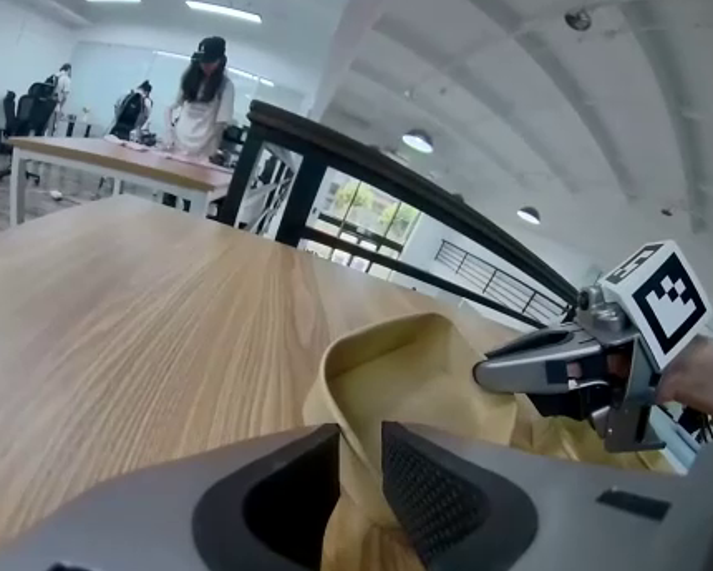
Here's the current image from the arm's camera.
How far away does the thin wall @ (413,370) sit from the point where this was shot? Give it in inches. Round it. ~7 inches
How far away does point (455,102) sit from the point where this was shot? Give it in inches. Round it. ~161 inches
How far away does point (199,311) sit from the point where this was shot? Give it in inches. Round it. ~8 inches
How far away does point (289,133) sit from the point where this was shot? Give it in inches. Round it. ~20 inches
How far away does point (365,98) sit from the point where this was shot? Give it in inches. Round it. ~207 inches
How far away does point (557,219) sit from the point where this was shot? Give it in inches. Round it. ~202 inches
